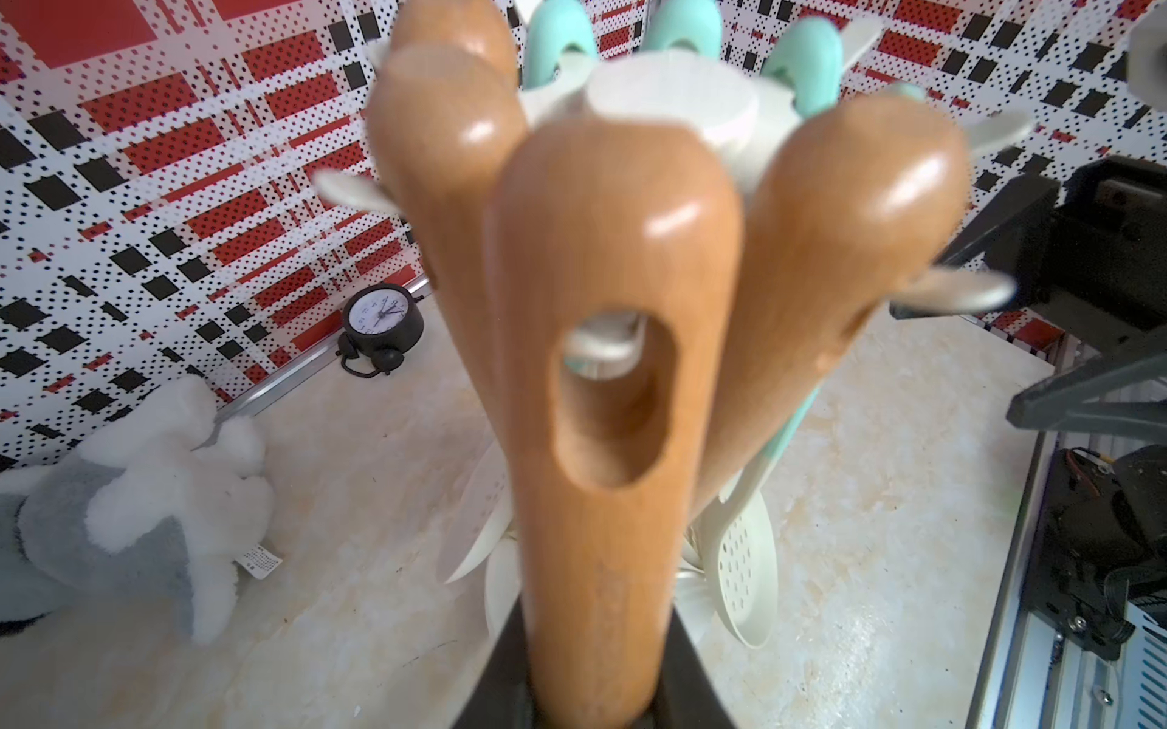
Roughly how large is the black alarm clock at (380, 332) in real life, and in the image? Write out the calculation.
Real span ≈ 11.4 cm
Edges: (374, 376), (388, 284)
Span in the image = √((388 - 374)² + (376 - 284)²) = 93 px
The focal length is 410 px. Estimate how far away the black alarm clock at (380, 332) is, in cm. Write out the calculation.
Depth = focal length · real span / span in the image = 410 · 11.4 / 93 = 50.3 cm
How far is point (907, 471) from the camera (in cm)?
46.2
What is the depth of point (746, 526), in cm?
30.7
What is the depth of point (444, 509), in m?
0.425
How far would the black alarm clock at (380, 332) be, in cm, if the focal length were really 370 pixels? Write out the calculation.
Depth = focal length · real span / span in the image = 370 · 11.4 / 93 = 45.4 cm
